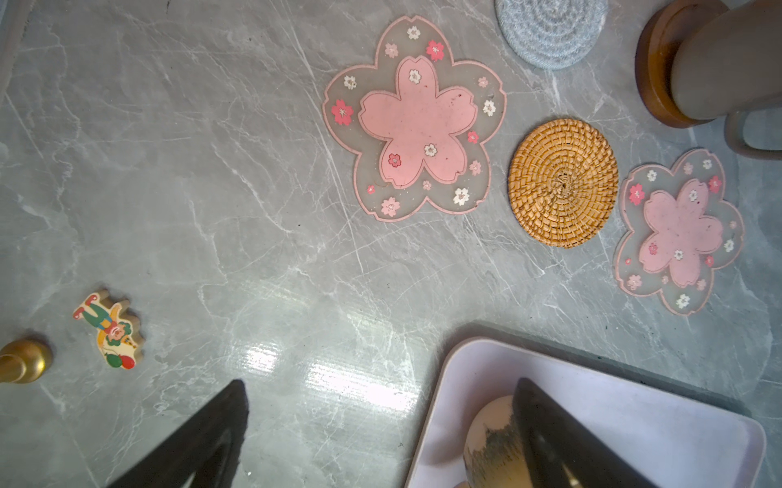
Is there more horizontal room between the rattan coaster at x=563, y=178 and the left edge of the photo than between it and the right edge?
Yes
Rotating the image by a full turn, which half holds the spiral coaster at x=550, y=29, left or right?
Right
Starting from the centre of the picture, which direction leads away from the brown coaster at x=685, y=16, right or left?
Left
